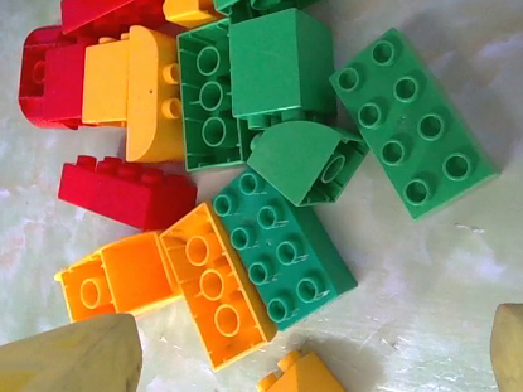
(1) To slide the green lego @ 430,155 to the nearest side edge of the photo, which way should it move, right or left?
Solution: right
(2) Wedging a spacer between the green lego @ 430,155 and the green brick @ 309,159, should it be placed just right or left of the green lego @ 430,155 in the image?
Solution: left
